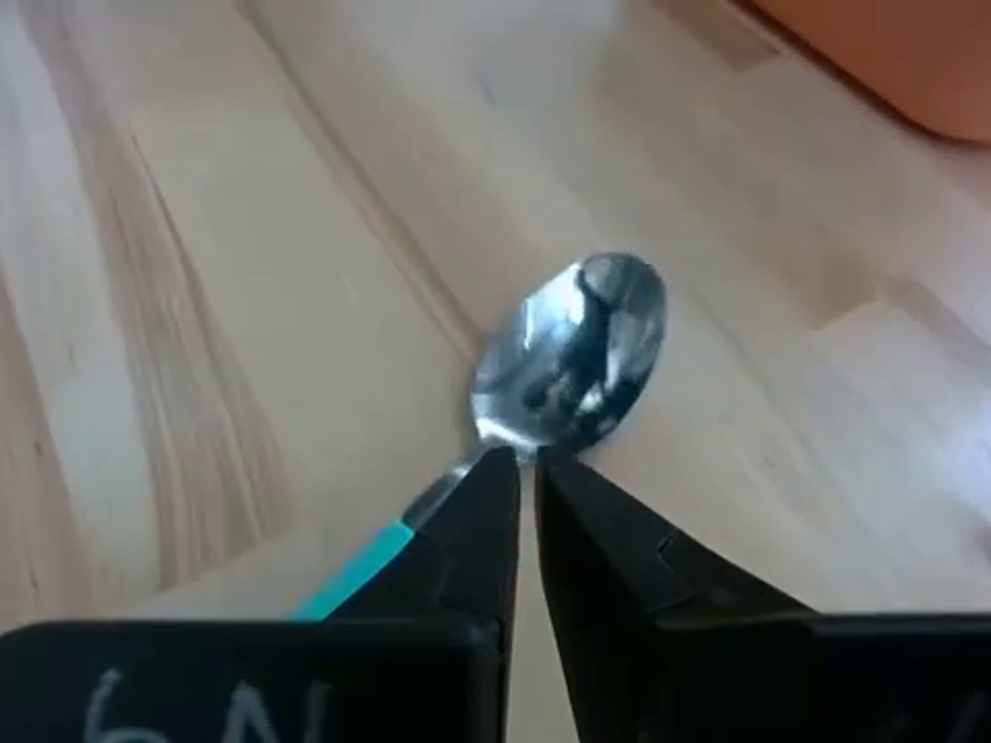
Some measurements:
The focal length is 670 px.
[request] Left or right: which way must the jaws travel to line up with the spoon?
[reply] right
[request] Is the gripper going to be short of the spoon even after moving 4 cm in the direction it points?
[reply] yes
